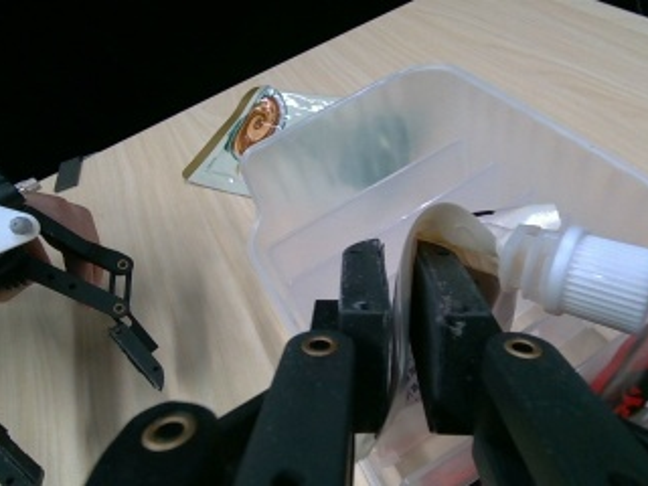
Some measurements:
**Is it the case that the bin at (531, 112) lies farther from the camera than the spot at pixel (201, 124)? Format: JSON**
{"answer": false}

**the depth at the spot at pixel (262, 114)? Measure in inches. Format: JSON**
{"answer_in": 15.0}

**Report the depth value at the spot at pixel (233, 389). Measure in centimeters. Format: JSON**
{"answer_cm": 25.1}

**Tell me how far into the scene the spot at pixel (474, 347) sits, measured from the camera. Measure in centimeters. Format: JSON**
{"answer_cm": 7.0}

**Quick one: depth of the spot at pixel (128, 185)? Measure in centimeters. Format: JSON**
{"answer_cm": 40.4}

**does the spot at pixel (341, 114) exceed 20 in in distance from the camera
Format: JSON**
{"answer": false}

